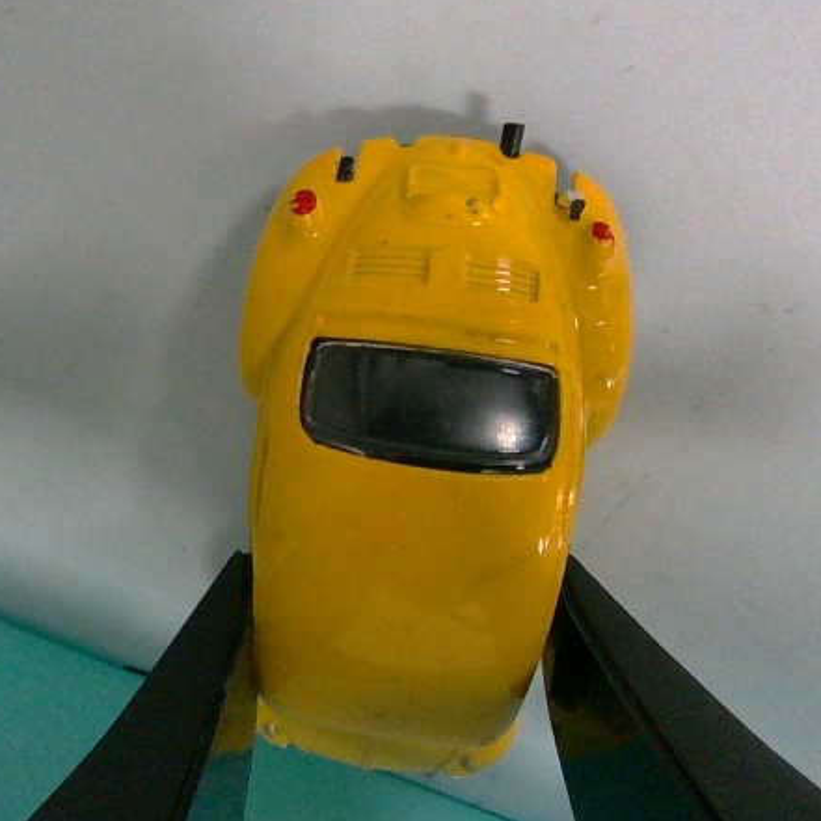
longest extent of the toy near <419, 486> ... 3.0 inches
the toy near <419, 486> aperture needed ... 1.4 inches
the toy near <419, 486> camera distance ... 3.0 inches
